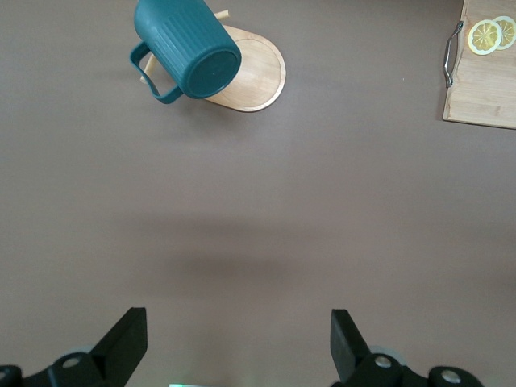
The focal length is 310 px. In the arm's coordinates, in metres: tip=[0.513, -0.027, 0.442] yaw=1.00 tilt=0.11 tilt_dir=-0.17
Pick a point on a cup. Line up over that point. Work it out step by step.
Cup: at (190, 43)
Spot straight below the gripper: (245, 186)
Error right in the image ~ -0.049 m
Error up in the image ~ 0.189 m
Image right, in the arm's axes = (cos(yaw), sin(yaw)) = (cos(1.00), sin(1.00)) = (0.540, 0.841)
Image up, in the arm's axes = (-sin(yaw), cos(yaw)) = (-0.841, 0.540)
Move = error right * image right + error up * image up = -0.049 * (0.540, 0.841) + 0.189 * (-0.841, 0.540) = (-0.185, 0.061) m
Goal = tip + move = (0.513, -0.027) + (-0.185, 0.061) = (0.328, 0.034) m
Length of the move = sqrt((-0.185)**2 + 0.061**2) = 0.195 m
Lined up before moving (within 0.02 m)? 0.195 >= 0.02, so no
